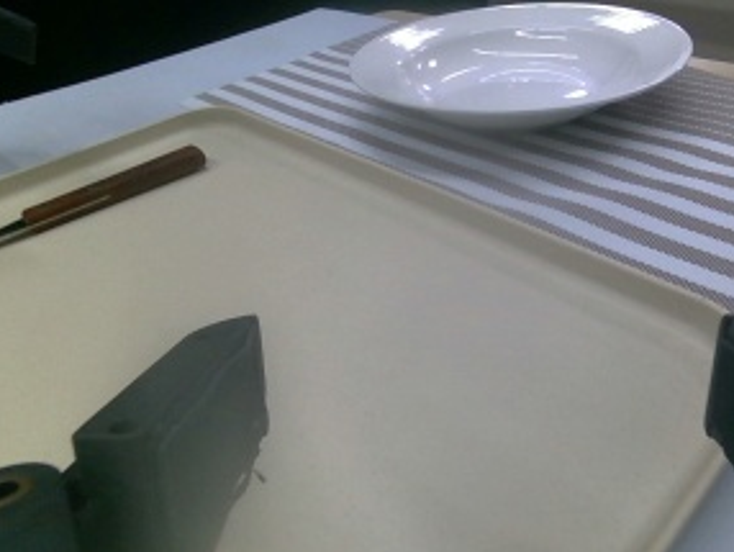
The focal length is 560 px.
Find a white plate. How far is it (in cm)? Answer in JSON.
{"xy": [522, 65], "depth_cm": 40.4}
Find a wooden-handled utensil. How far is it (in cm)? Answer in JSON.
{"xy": [173, 165], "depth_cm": 32.0}
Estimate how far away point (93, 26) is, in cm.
72.4
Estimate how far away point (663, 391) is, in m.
0.175
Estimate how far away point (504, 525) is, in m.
0.147
